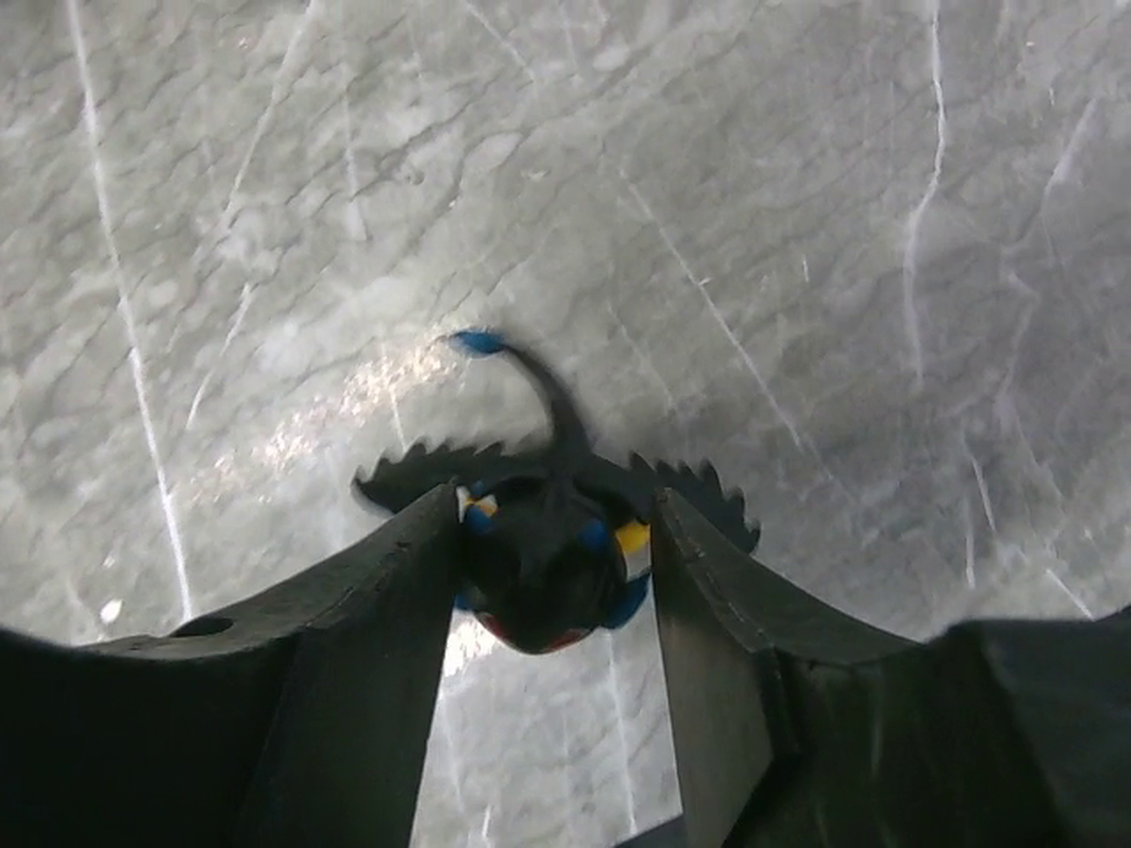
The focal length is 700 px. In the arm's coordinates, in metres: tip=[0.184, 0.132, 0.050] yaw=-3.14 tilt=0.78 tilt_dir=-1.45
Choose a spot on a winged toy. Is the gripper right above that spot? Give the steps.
Winged toy: pixel (548, 564)
Spot straight below the gripper: (566, 487)
Gap right in the picture ~ -0.002 m
Gap up in the picture ~ -0.014 m
Picture right, in the arm's axes = (cos(yaw), sin(yaw)) = (cos(-3.14), sin(-3.14)) = (-1.000, -0.002)
Picture up, in the arm's axes = (-sin(yaw), cos(yaw)) = (0.002, -1.000)
Move = gap right * picture right + gap up * picture up = -0.002 * (-1.000, -0.002) + (-0.014) * (0.002, -1.000) = (0.002, 0.014) m
New position = tip + move = (0.184, 0.132) + (0.002, 0.014) = (0.186, 0.146) m
Distance to move = sqrt(0.002**2 + 0.014**2) = 0.014 m
Lined up (within 0.02 m)? 0.014 < 0.02, so yes
